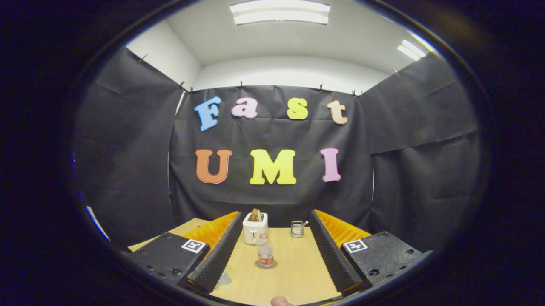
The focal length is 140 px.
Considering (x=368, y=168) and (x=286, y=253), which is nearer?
(x=286, y=253)

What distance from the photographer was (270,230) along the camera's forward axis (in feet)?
2.599

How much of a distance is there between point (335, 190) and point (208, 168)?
3.311ft

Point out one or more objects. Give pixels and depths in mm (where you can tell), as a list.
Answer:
- round flat coaster (275, 264)
- small shiny metal holder (297, 229): 696 mm
- clear cup (263, 238)

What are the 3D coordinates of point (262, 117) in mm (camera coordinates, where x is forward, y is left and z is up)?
(1109, 121, 391)

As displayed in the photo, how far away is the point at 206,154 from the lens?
1017mm

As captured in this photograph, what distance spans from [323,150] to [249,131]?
61.3 centimetres

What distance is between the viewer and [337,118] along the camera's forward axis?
114.5 cm

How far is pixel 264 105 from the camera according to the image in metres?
1.135

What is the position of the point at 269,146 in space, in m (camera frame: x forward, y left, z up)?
(1.061, 0.056, 0.102)

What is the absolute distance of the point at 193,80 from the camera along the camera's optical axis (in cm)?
148.0

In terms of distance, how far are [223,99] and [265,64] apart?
0.904 m

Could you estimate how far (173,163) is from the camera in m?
0.939

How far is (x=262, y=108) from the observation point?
1.127 meters

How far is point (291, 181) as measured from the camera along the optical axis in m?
1.004

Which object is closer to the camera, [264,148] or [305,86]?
[264,148]

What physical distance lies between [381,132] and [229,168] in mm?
1323

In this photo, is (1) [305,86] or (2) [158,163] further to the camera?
(1) [305,86]
